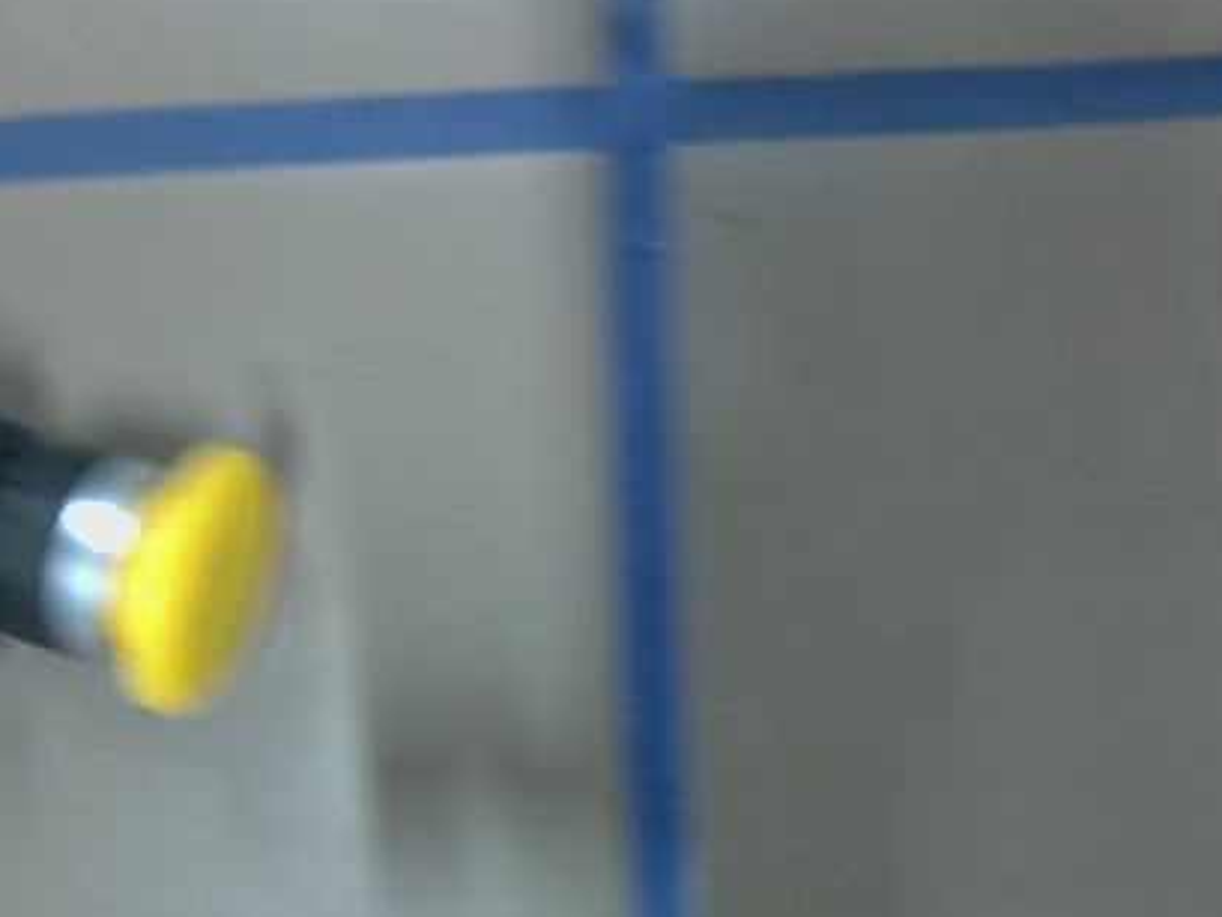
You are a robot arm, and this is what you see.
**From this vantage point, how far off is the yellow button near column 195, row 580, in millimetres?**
about 189 mm

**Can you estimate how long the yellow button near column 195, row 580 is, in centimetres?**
about 3.7 cm

